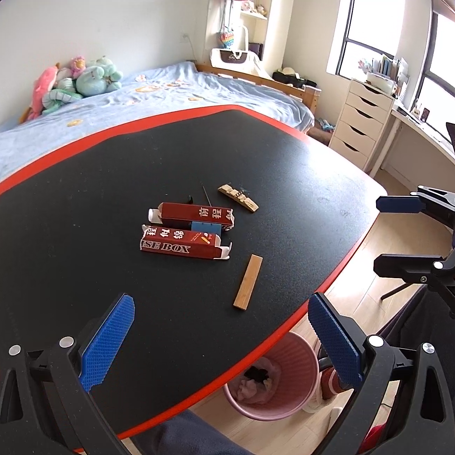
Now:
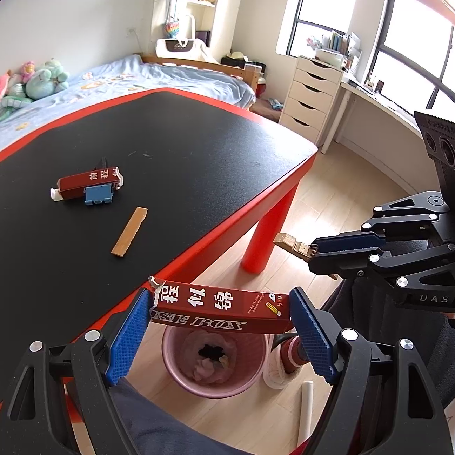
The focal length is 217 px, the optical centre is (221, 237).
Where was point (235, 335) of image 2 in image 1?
[280, 359]
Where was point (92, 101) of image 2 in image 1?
[152, 107]
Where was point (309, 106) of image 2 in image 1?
[359, 132]
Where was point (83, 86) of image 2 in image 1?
[138, 88]
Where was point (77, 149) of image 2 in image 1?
[158, 167]
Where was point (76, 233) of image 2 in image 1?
[183, 276]
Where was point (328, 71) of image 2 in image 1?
[379, 97]
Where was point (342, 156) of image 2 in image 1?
[386, 183]
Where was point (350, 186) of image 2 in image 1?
[393, 216]
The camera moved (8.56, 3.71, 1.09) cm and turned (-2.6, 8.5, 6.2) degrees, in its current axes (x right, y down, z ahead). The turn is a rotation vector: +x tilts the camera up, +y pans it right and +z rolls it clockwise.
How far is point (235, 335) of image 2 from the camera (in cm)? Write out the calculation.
Same point in image 1: (280, 359)
Lens distortion: too large to triangulate
Estimated depth ≈ 53.8 cm
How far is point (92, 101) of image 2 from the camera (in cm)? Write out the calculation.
Same point in image 1: (152, 107)
Lens distortion: too large to triangulate
Estimated depth ≈ 61.2 cm
